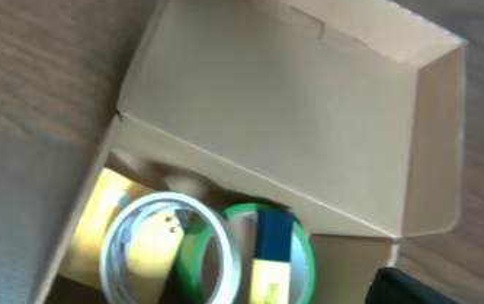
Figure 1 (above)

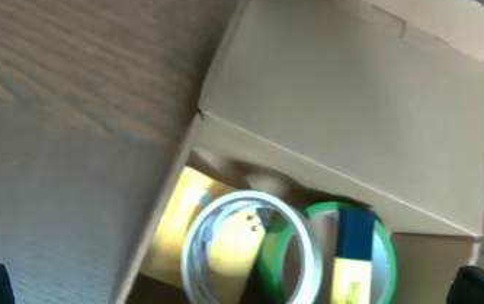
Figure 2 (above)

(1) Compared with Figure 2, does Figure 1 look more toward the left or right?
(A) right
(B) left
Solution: (A) right
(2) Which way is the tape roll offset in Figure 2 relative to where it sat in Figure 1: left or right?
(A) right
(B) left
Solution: (A) right
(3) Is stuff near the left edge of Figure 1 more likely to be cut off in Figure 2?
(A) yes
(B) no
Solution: (B) no
